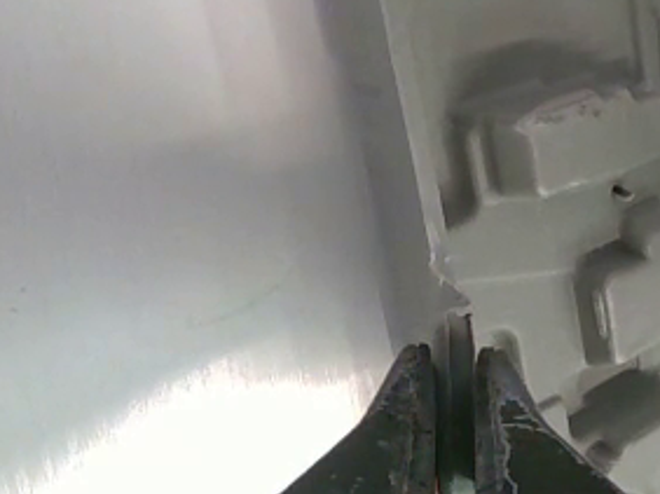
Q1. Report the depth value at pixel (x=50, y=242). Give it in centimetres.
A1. 14.5 centimetres

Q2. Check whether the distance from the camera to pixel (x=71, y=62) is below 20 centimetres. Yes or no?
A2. yes

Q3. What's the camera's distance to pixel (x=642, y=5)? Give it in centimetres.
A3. 18.5 centimetres

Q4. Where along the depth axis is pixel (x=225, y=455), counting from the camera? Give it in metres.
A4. 0.165 metres

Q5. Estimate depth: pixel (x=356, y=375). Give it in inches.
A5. 6.9 inches

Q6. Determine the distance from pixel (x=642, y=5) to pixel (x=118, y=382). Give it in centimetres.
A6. 12.7 centimetres

